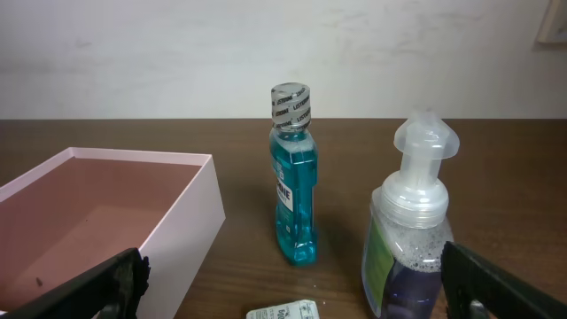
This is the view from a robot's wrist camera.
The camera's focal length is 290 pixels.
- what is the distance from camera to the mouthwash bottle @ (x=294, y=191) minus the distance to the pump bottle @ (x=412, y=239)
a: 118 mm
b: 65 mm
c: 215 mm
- b
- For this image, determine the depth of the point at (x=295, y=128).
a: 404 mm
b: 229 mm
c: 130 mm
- b
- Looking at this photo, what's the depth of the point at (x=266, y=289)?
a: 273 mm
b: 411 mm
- a
